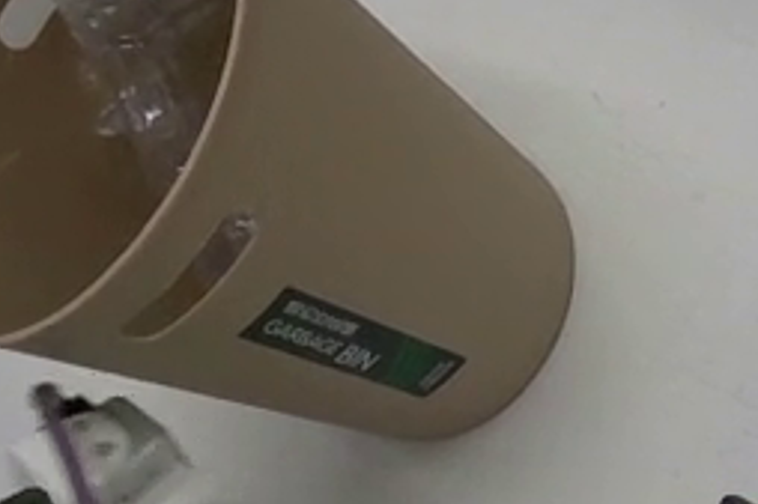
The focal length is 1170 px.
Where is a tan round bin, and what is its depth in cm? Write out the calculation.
Position in the image: (392, 299)
Endpoints: (68, 360), (381, 28)
Span in the image = √((381 - 68)² + (360 - 28)²) = 456 px
True span ≈ 16.5 cm
Distance from the camera = focal length · true span / span in the image = 1170 · 16.5 / 456 = 42.3 cm
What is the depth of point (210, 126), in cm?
35.0
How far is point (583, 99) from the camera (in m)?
0.578
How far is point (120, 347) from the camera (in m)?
0.397
